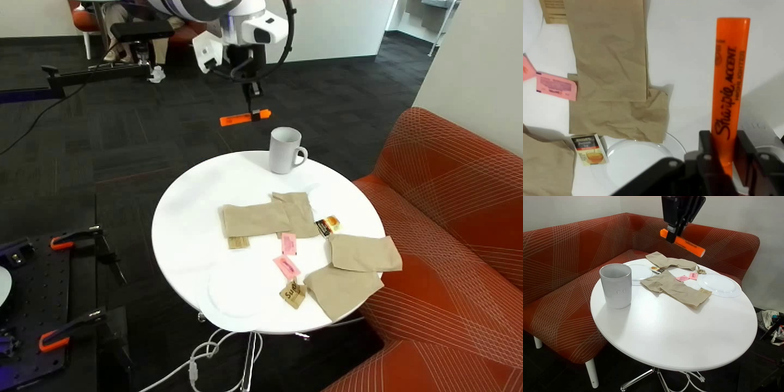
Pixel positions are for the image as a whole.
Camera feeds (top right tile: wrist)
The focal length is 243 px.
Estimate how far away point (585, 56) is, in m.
0.353
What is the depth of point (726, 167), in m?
0.155
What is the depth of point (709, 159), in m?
0.125
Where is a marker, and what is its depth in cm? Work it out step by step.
Position in the image: (730, 76)
Opposite edges: (712, 95), (740, 98)
Span in the image = sqrt((740 - 712)^2 + (98 - 95)^2) = 28 px
Physical span ≈ 1.5 cm
Depth = focal length * physical span / span in the image = 243 * 1.5 / 28 = 13.0 cm
